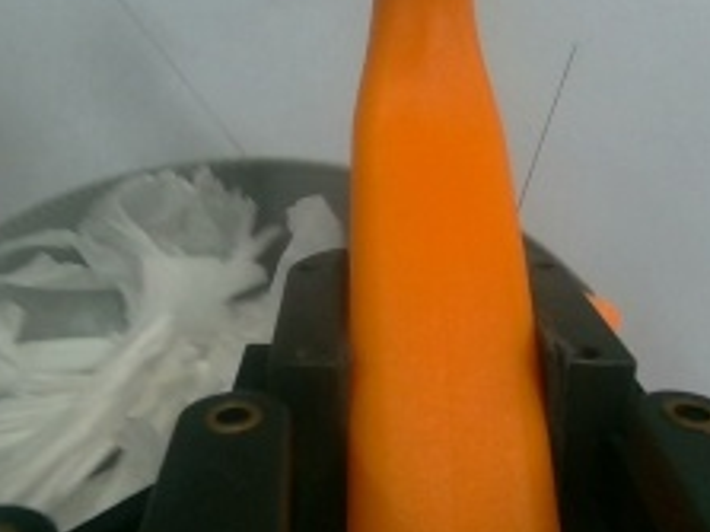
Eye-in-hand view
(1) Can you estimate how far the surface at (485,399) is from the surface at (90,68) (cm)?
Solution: The distance is about 22.2 centimetres.
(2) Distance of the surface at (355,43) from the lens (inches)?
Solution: The camera is 10.0 inches from the surface at (355,43).
